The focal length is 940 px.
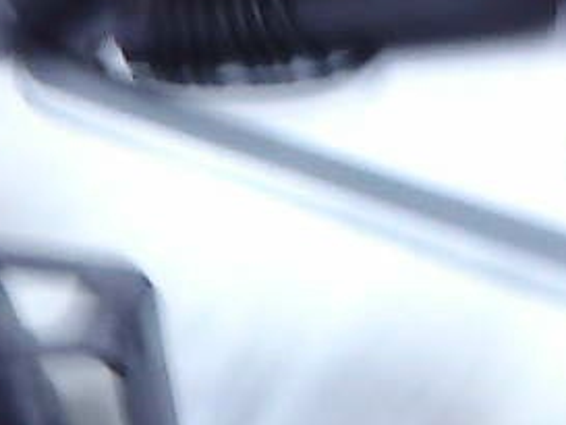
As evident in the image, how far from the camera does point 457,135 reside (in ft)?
0.99

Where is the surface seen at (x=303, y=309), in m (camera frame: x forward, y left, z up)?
(0.255, -0.006, -0.027)

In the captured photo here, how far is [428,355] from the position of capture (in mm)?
238

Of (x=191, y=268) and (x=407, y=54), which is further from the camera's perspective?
(x=407, y=54)

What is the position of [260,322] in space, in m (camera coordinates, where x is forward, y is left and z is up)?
(0.254, 0.006, -0.030)

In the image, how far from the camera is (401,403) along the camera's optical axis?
228mm

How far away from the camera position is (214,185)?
11.75 inches

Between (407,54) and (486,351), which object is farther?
(407,54)

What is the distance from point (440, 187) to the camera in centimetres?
28.2

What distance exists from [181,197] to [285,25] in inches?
2.76

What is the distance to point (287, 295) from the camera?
26.0 centimetres

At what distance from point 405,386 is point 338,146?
97mm

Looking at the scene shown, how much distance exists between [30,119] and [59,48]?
0.091ft

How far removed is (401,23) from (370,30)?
1.1 centimetres

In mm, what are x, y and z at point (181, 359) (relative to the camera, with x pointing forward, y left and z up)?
(248, 27, -39)

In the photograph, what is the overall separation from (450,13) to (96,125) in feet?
0.41

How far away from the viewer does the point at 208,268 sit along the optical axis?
272 millimetres

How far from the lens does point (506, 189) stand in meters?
0.28

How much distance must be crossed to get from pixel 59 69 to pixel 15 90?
2.4cm

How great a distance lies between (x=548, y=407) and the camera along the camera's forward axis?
0.22 m

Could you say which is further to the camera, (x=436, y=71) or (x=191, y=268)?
(x=436, y=71)
